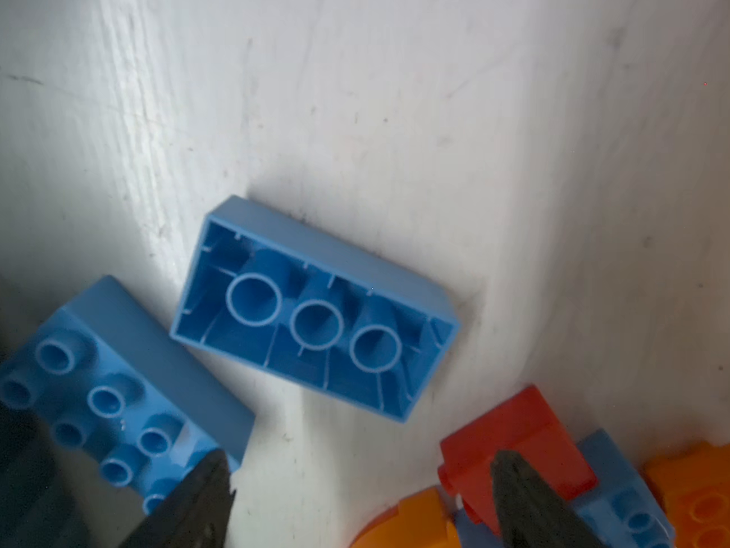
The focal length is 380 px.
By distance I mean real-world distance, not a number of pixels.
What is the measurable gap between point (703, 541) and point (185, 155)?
214 mm

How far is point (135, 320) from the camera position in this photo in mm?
108

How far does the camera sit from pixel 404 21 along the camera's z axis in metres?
0.088

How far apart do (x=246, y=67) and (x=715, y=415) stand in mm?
186

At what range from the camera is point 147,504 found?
0.111 metres

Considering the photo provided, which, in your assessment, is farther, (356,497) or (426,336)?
(356,497)

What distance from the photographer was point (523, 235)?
0.110 m

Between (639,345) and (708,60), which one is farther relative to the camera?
(639,345)

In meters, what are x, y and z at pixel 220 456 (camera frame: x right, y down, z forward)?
(-0.035, 0.041, 0.094)

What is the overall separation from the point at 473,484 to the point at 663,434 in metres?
0.074

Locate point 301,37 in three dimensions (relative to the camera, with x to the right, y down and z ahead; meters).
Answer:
(-0.015, -0.054, 0.089)

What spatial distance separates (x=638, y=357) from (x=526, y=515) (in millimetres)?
82

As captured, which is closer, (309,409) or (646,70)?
(646,70)

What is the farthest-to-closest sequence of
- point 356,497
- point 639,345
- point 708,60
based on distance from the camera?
point 356,497, point 639,345, point 708,60

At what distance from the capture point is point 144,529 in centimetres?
7.0

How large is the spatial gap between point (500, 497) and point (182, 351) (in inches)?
3.72

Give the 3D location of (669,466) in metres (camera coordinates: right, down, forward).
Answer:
(0.107, 0.063, 0.139)

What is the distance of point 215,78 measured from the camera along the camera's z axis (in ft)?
0.299

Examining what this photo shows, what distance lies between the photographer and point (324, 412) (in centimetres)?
13.1

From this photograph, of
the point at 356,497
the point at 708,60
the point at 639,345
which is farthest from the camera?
the point at 356,497

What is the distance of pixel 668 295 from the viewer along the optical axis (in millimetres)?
120

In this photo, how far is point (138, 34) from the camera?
0.087 meters

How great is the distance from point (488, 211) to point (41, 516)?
0.524ft
